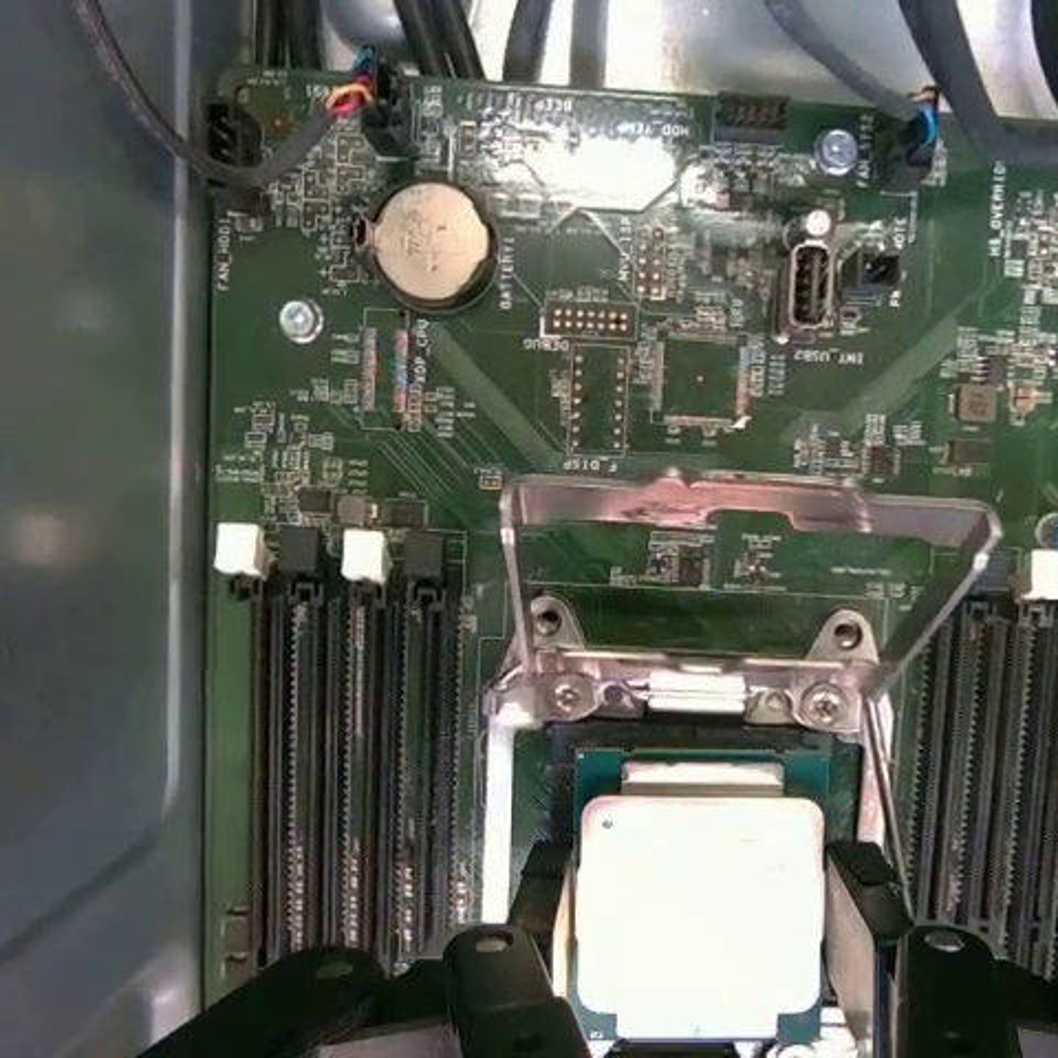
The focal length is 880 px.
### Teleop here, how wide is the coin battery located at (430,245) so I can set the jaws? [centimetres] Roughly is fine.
2 centimetres wide.

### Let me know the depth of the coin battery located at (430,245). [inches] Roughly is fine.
The camera is 6 inches from the coin battery located at (430,245).

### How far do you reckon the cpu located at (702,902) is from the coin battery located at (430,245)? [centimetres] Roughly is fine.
roughly 12 centimetres

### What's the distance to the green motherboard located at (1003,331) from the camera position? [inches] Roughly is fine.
The green motherboard located at (1003,331) sits about 6 inches away.

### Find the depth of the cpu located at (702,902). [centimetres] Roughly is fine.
It's about 15 centimetres away.

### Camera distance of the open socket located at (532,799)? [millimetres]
About 164 millimetres.

